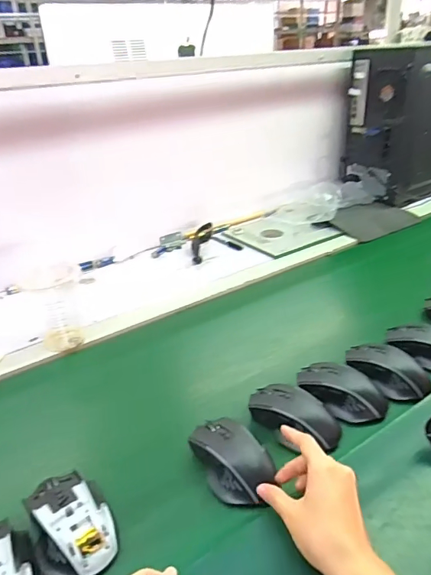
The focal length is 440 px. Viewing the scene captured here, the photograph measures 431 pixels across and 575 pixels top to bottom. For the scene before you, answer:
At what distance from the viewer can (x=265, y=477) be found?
0.464 meters

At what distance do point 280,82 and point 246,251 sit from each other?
47.5 centimetres

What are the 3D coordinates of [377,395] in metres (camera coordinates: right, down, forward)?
(0.204, 0.136, 0.559)

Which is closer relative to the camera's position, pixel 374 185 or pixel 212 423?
pixel 212 423

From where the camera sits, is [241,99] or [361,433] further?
[241,99]

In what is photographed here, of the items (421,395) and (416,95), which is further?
(416,95)

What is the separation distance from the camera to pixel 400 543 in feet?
1.372

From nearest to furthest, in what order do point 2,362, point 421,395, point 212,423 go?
point 212,423, point 421,395, point 2,362

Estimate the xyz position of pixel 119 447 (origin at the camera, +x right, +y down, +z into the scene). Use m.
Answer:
(-0.169, 0.283, 0.783)

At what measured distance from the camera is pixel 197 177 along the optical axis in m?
1.235

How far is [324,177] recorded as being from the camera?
1310mm

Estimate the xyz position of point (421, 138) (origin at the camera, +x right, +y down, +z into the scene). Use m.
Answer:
(0.537, -0.389, 1.156)

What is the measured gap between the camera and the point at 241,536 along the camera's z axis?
0.420 m

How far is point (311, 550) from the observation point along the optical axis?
36.4 cm

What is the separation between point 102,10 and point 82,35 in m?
0.081

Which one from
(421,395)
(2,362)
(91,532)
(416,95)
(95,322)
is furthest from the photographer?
(416,95)

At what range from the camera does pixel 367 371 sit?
1.979ft

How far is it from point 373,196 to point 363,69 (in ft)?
1.077

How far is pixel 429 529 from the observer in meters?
0.423

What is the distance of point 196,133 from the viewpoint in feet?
3.871

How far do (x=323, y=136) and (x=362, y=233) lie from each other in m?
0.371

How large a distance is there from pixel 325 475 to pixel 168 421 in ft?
1.493

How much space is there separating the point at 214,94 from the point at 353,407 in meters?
0.881
